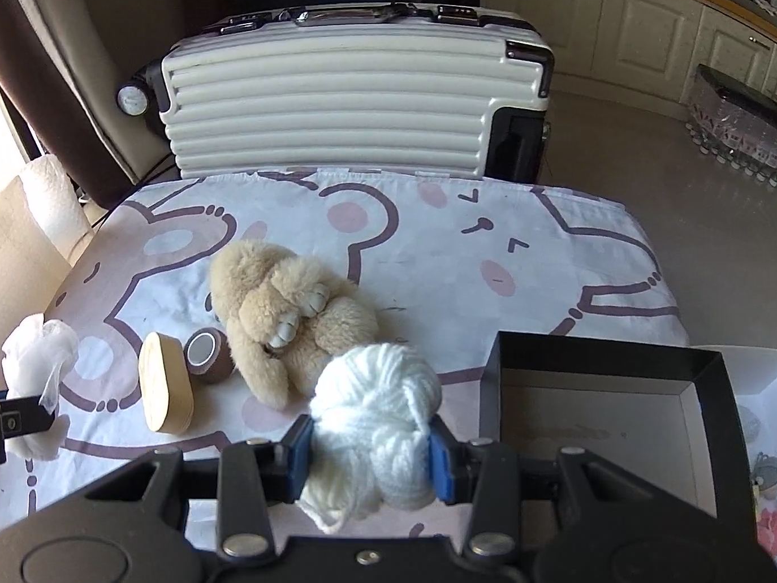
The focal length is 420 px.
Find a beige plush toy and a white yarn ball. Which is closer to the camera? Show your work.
Beige plush toy: pixel (289, 314), depth ≈ 29.5 cm
White yarn ball: pixel (374, 404), depth ≈ 12.8 cm
Comparison: 12.8 < 29.5
Answer: white yarn ball
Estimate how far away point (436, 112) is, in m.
0.426
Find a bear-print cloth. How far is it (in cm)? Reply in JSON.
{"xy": [453, 263], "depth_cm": 40.2}
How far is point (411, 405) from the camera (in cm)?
12.7
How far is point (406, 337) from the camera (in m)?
0.352
